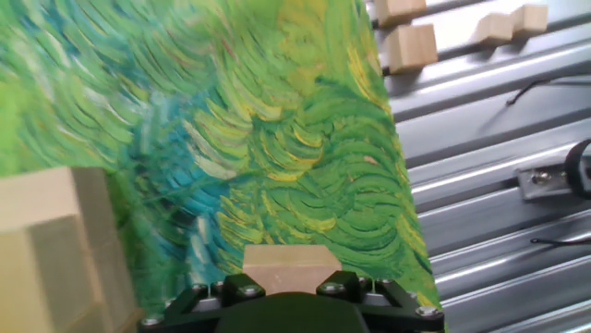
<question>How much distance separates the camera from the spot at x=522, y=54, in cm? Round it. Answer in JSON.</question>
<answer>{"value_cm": 42}</answer>
